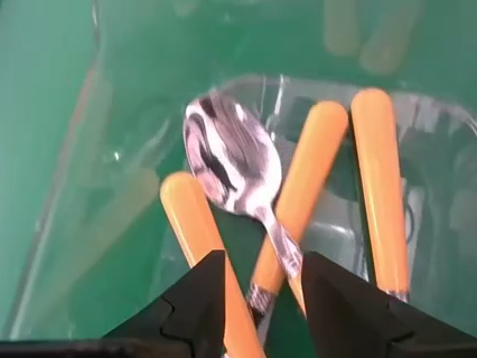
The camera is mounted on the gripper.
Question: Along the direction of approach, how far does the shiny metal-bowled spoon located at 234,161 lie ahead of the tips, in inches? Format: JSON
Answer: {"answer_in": 2.9}

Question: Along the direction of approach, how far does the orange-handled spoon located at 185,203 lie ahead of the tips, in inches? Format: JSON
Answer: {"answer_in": 2.3}

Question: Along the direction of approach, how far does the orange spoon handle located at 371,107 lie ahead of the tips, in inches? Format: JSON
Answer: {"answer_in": 3.3}

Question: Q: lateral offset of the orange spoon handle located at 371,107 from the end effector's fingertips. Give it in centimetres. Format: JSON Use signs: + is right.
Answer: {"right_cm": 5.7}

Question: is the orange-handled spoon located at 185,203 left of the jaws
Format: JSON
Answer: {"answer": true}

